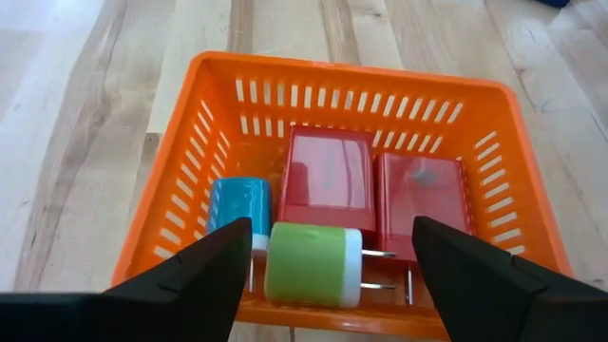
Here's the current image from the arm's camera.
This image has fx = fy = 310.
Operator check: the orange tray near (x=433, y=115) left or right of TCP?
Right, judging by the image.
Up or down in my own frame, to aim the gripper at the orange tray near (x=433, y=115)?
It's up in the gripper's frame.
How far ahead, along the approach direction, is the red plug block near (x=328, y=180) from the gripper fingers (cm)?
I'd say 3.9 centimetres.
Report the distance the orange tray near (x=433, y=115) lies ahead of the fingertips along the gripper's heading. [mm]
About 65 millimetres along the axis.
